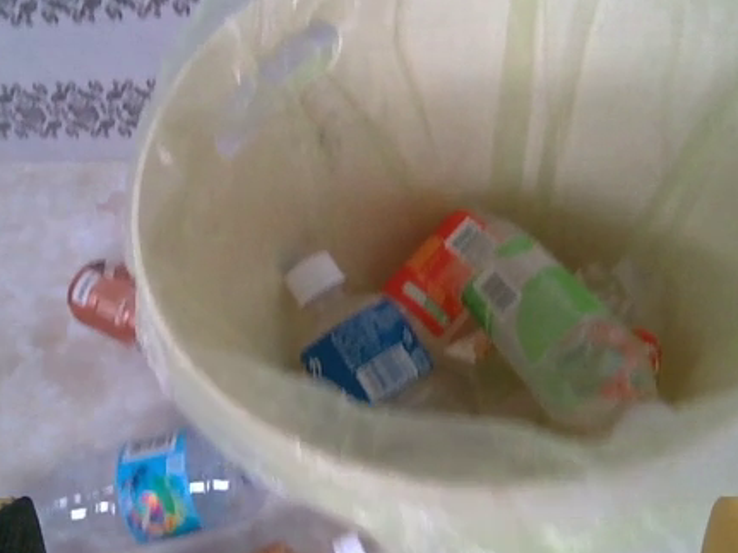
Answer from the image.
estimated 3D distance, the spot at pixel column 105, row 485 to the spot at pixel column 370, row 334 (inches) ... 9
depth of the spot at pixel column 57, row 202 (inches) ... 27
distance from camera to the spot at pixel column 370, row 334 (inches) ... 14
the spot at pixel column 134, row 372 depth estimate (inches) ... 22
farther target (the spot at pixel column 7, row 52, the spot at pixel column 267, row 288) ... spot at pixel column 7, row 52
